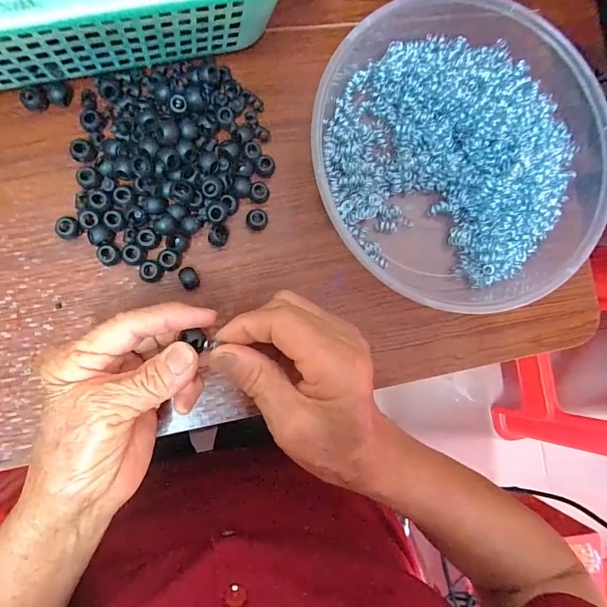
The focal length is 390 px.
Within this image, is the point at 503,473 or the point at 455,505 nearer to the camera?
the point at 455,505

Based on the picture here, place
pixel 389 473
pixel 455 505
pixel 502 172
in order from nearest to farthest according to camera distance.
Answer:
pixel 389 473 → pixel 455 505 → pixel 502 172

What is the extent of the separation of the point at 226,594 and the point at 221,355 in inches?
5.80

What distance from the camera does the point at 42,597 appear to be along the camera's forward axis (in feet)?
0.66

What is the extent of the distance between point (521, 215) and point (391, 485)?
21.5 centimetres

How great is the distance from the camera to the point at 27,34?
0.20 meters

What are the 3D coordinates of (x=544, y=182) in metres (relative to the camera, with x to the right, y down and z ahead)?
(0.172, -0.088, 0.293)

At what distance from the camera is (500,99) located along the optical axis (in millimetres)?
288

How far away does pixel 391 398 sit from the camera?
93.0cm

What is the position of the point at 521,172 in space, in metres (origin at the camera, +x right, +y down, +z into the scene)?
(0.153, -0.093, 0.287)

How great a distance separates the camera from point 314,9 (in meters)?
0.32

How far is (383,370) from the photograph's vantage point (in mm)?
297

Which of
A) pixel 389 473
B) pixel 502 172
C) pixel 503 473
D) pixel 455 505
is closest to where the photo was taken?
pixel 389 473

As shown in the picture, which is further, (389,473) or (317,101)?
(317,101)

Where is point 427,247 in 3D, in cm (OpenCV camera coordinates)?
(10.0, -4.6, 32.2)

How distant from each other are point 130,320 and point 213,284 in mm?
94

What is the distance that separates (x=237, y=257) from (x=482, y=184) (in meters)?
0.19

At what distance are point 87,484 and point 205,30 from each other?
273 mm

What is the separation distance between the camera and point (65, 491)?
0.18 meters

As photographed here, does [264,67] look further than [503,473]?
No

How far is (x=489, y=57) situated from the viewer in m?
0.31

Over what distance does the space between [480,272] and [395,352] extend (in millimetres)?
91

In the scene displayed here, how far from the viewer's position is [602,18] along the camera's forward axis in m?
0.44
